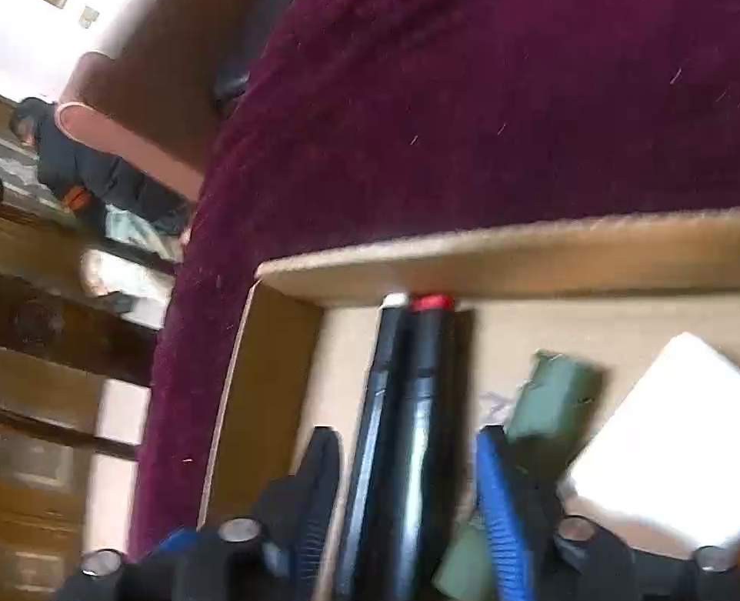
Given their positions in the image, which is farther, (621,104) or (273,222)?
(273,222)

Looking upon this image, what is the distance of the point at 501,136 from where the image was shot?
7.05 inches

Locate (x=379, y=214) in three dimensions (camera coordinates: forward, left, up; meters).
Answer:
(0.212, -0.004, 0.039)

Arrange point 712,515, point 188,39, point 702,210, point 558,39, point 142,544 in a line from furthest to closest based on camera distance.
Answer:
point 188,39 → point 142,544 → point 558,39 → point 702,210 → point 712,515

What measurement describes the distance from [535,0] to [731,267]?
6.80 inches

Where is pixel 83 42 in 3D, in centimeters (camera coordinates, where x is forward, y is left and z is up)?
(176.7, 143.3, 126.8)

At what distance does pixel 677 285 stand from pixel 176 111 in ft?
4.131

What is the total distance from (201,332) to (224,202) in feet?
0.314

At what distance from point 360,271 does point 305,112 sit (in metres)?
0.174

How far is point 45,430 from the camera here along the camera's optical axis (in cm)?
62.9

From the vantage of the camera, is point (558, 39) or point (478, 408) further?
point (558, 39)

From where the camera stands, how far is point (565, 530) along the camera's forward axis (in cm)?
7.6

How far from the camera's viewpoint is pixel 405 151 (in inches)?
8.43

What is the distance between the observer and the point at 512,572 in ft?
0.246

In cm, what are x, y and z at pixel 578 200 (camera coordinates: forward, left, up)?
(14.8, -7.0, 3.5)

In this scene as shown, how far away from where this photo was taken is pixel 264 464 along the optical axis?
192 mm

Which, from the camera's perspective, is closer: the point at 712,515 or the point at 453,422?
the point at 712,515

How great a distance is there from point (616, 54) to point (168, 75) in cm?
121.7

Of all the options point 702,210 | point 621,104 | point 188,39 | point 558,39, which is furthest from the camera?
point 188,39

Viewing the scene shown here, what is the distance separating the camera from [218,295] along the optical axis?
28.2 cm

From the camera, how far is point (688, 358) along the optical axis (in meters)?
0.086

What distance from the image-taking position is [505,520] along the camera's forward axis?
0.085 meters

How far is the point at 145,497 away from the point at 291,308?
188 millimetres
